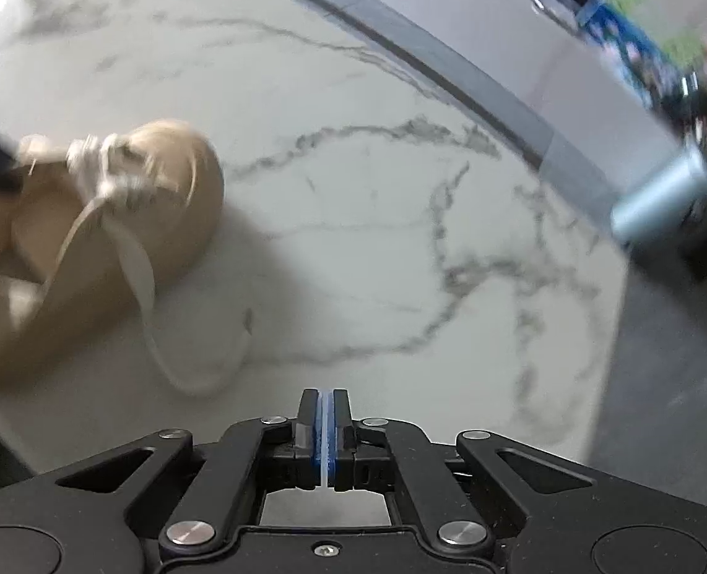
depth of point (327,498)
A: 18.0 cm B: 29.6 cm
B
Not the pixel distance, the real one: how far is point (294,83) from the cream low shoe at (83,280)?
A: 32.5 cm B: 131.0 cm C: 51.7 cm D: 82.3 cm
A
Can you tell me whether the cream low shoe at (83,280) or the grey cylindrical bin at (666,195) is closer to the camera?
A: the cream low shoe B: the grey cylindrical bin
A
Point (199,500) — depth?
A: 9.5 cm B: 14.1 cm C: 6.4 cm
C
